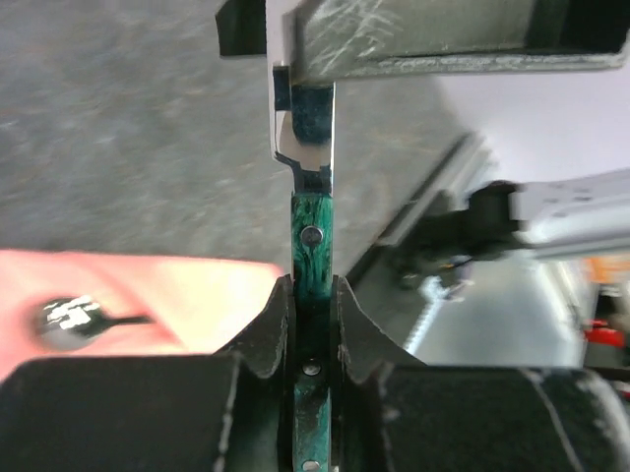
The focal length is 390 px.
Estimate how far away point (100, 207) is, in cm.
30.2
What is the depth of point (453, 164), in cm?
67.2
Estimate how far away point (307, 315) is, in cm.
11.1
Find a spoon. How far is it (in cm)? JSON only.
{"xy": [69, 324], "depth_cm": 25.3}
